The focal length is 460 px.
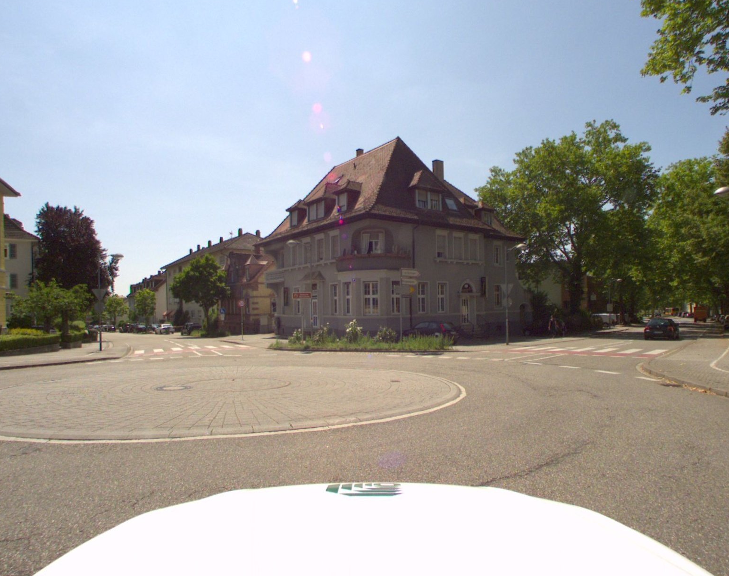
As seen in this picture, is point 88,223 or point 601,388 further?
point 88,223

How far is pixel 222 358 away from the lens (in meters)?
18.6

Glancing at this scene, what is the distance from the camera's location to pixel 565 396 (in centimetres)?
864

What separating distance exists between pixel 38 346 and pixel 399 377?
21777mm

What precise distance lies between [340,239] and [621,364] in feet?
70.1

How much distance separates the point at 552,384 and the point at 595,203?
1286 inches

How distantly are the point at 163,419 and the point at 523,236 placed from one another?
4572 cm

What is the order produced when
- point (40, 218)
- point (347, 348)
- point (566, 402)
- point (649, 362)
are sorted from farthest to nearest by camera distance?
point (40, 218)
point (347, 348)
point (649, 362)
point (566, 402)

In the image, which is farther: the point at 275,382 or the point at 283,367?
the point at 283,367

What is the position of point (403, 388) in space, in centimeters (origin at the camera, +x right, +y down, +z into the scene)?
(79, 205, 928)

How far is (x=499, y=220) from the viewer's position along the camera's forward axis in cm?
4953

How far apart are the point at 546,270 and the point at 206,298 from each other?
37.0 meters

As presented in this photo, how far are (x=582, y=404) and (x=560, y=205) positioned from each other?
1356 inches

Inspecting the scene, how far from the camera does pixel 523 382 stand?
10.6 meters

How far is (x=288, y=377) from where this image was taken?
459 inches

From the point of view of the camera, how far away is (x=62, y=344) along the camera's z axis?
93.8 feet

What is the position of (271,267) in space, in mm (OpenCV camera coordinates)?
(-10114, -2131, 49505)

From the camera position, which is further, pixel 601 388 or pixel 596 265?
pixel 596 265

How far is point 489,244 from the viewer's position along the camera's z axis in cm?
3965

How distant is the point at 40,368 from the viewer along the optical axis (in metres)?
15.5

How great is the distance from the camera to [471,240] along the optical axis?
36.3 metres

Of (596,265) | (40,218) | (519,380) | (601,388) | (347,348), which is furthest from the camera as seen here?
(40,218)

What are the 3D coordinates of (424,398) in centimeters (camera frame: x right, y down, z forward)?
(106, 193, 799)
